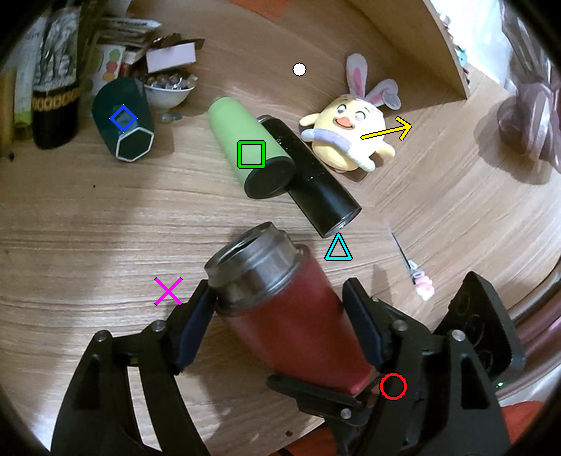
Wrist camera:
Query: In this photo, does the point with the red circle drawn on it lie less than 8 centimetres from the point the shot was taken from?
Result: yes
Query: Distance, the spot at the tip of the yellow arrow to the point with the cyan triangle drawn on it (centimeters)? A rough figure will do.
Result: about 35 centimetres
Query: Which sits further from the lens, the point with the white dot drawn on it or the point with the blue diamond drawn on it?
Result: the point with the white dot drawn on it
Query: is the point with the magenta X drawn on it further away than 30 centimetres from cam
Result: no
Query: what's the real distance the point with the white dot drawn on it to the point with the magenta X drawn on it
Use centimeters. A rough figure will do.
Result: about 46 centimetres
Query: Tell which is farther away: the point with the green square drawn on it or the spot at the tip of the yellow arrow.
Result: the spot at the tip of the yellow arrow
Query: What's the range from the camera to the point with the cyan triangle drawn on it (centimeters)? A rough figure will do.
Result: about 29 centimetres
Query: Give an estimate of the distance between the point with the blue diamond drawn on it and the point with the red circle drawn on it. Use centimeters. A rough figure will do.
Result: about 26 centimetres
